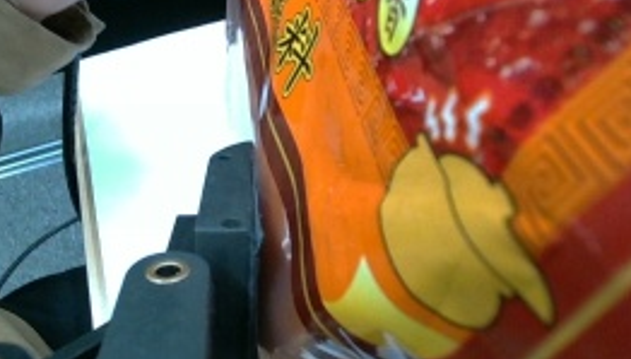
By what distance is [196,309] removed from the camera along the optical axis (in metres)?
0.073

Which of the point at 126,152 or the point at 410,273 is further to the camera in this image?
the point at 126,152

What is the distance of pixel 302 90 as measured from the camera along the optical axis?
8.4 centimetres

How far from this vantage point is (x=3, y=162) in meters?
1.350

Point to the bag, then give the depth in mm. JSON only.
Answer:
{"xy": [504, 99], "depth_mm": 49}

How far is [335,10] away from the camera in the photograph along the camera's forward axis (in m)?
0.077

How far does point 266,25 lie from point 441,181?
58 millimetres

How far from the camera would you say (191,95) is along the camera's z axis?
0.473 meters

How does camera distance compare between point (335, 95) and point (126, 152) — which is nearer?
point (335, 95)

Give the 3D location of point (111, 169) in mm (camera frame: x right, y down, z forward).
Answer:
(-168, -8, 417)

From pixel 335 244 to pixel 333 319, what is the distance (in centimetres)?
1.1

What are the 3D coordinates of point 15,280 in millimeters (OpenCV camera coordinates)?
(-676, 229, 1132)

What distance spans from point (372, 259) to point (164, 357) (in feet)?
0.091

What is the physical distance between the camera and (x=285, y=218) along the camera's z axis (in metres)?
0.087

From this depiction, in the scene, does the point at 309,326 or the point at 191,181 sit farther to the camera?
the point at 191,181

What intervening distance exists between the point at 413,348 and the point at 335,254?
0.60 inches

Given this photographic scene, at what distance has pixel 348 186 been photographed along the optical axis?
7.0 centimetres

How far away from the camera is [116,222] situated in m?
0.383
